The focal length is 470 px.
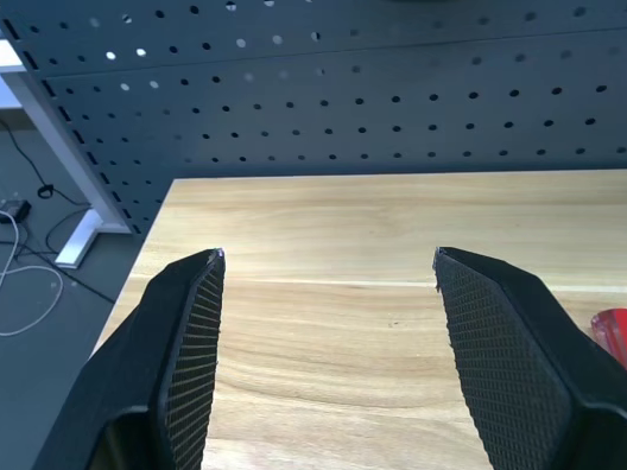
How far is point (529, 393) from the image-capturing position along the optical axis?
2.70 inches

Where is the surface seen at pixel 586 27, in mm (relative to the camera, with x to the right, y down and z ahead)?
(158, -120, 273)

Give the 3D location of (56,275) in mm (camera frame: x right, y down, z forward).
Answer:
(-753, 120, 1348)

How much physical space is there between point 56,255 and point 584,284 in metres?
1.443

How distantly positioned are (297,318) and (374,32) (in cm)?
18.9

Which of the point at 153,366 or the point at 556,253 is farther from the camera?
the point at 556,253

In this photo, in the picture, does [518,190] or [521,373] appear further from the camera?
[518,190]

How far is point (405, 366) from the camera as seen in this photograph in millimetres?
276

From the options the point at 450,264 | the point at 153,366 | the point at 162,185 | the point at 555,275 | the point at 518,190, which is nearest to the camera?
the point at 153,366

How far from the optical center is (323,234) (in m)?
0.354

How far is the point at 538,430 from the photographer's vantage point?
0.067 m

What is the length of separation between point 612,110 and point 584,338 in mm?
305

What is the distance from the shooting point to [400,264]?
12.79 inches

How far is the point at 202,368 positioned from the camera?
3.09 inches

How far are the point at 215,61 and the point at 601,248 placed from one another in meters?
0.285

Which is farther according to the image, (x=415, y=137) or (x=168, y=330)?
(x=415, y=137)

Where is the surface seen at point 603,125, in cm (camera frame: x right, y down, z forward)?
(19.4, -7.4, 32.0)

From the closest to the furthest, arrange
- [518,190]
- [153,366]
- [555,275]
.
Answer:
[153,366] < [555,275] < [518,190]

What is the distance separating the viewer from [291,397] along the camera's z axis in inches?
10.85

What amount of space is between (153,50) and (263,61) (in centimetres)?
8.0

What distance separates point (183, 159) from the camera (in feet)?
1.343

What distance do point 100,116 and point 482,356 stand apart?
1.269 ft

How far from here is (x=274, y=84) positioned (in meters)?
0.335
